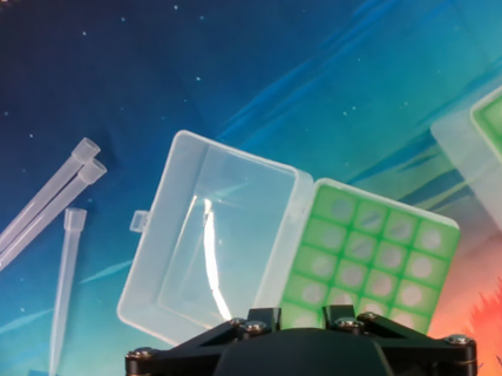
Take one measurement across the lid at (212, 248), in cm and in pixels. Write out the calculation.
Actual size ~ 11.4 cm
Edges: (132, 221), (266, 267)
Apparent size = sqrt((266 - 132)**2 + (267 - 221)**2) = 142 px
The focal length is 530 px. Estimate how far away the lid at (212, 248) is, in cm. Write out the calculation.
Depth = focal length * actual size / apparent size = 530 * 11.4 / 142 = 42.5 cm
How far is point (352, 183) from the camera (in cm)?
42.9
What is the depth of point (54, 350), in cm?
43.4
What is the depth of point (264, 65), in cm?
42.6
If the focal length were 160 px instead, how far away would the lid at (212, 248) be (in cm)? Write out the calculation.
Depth = focal length * actual size / apparent size = 160 * 11.4 / 142 = 12.8 cm
